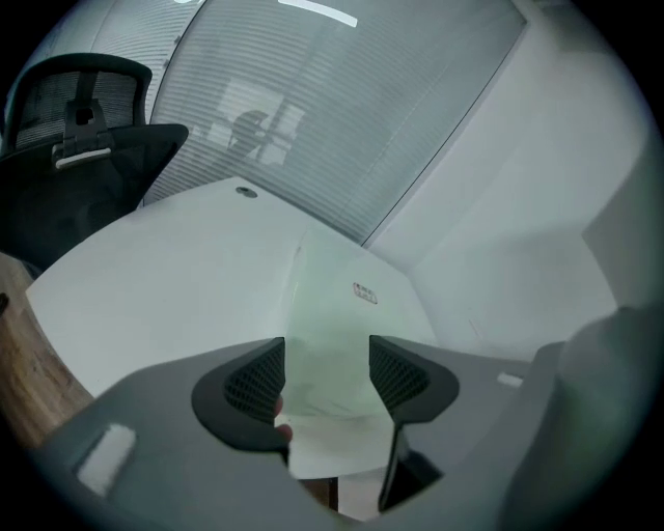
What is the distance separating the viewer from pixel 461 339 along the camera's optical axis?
393 mm

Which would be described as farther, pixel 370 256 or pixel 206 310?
pixel 370 256

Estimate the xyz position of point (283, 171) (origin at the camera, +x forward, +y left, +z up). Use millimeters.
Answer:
(470, 156, 305)

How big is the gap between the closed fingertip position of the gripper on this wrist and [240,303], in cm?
15.1

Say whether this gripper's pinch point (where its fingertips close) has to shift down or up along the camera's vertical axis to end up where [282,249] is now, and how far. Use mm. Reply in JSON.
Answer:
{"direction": "up", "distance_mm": 81}

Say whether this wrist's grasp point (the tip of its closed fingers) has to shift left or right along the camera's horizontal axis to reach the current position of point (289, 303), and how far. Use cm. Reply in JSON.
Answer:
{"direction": "left", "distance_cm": 7.1}

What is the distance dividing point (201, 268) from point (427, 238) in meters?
0.731

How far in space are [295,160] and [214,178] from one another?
315 millimetres

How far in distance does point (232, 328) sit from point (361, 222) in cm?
53.9

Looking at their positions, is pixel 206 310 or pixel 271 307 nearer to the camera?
pixel 206 310

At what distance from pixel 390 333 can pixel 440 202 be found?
1.701 ft

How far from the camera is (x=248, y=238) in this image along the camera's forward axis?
0.288 meters

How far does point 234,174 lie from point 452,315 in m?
0.919

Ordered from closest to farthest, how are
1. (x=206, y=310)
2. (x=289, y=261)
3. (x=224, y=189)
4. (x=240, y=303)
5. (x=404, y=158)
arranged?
(x=206, y=310)
(x=240, y=303)
(x=289, y=261)
(x=224, y=189)
(x=404, y=158)

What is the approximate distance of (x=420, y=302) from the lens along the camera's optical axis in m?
0.581

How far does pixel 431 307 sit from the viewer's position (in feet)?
1.756

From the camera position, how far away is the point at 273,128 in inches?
15.09

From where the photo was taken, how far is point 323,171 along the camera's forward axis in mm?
475

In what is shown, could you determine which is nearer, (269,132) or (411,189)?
(269,132)

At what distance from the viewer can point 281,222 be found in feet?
1.319

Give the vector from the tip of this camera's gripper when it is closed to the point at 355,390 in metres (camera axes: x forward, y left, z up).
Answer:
(0.068, -0.026, -0.122)

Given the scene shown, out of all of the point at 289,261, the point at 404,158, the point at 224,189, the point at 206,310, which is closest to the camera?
the point at 206,310

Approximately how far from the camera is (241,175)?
18.39 inches

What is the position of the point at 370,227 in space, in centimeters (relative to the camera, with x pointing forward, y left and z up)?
(59.7, -16.0, 13.8)

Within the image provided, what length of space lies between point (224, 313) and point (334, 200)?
0.489 metres

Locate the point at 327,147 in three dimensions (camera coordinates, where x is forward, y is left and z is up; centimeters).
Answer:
(43.0, 0.9, 36.3)

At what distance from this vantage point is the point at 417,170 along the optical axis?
0.463 meters
